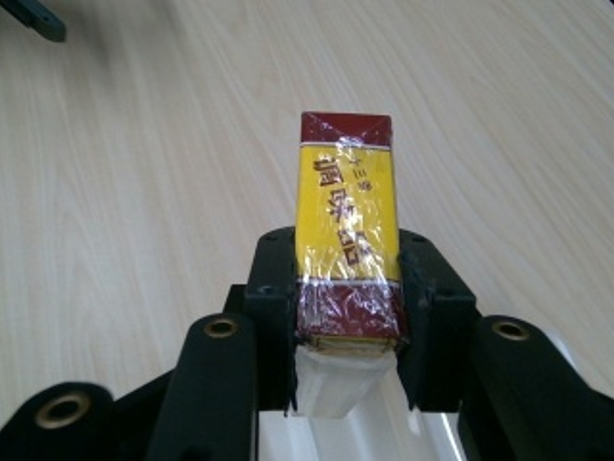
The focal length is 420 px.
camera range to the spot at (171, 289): 28.5 cm.
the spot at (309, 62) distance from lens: 36.9 cm.
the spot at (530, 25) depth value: 39.5 cm.
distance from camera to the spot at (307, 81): 36.0 cm.
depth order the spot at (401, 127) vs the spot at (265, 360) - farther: The spot at (401, 127).
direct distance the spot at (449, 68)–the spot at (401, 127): 8.1 cm.
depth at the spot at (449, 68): 37.2 cm.
